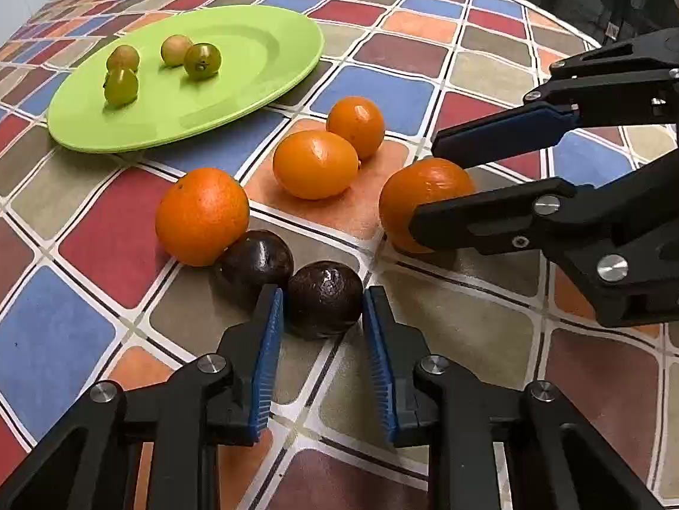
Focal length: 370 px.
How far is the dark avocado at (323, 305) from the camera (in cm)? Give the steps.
Actual size ≈ 2.6 cm
Opposite edges: (323, 261), (323, 337)
Apparent size = 337 - 261 = 76 px
Depth = focal length * actual size / apparent size = 370 * 2.6 / 76 = 12.7 cm
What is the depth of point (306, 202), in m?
0.172
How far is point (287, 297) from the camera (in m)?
0.124
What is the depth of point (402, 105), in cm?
22.4
